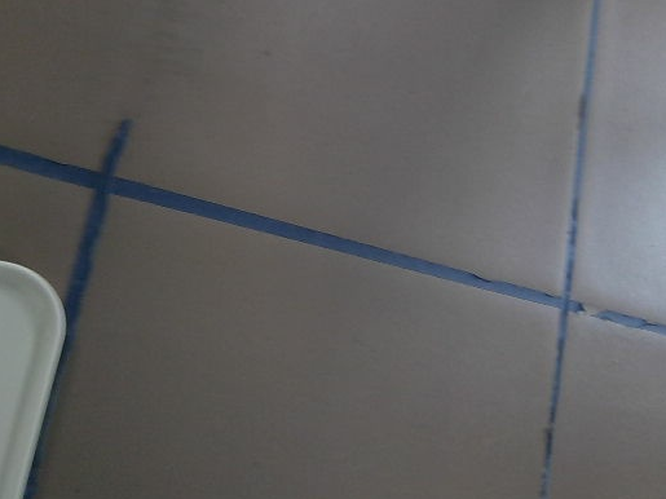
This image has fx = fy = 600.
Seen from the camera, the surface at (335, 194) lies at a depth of 41 cm.
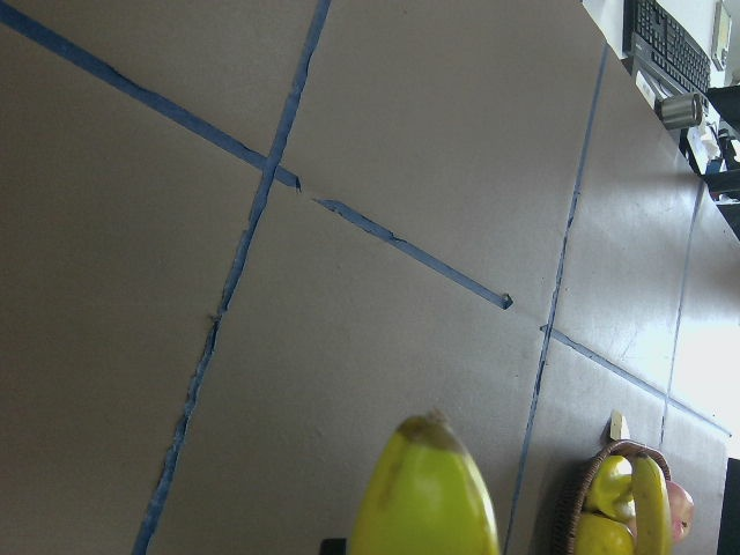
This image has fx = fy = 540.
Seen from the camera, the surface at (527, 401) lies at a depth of 59 cm.
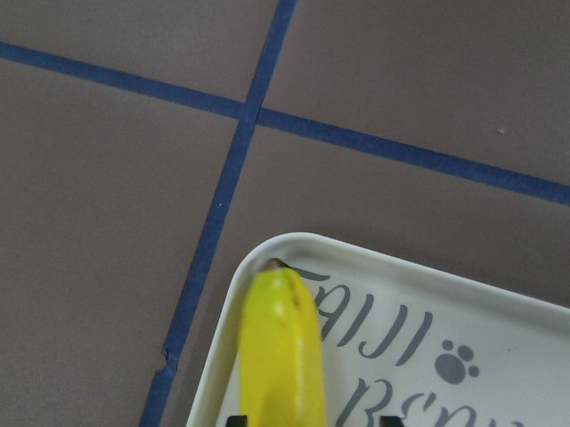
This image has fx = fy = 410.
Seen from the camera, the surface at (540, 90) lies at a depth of 21 cm.
